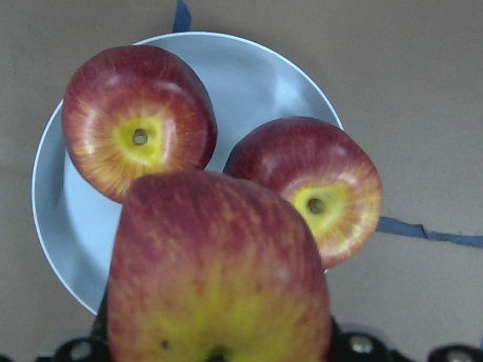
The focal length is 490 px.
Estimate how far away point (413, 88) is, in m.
0.294
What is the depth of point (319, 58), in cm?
28.9
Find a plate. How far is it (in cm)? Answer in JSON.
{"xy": [254, 84], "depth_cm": 28.5}
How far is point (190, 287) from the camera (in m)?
0.110
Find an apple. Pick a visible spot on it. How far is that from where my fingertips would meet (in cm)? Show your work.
Where the fingertips would meet: at (206, 301), depth ≈ 16.0 cm
Apple: at (218, 286), depth ≈ 11.0 cm
Forward = object depth - fingertip depth = 11.0 - 16.0 = -5.0 cm
Right of the fingertips ≈ -0.1 cm
Down from the fingertips ≈ -2.2 cm
Total distance = √(forward² + right² + down²) = √((-5.0)² + (-0.1)² + (-2.2)²) = 5.5 cm
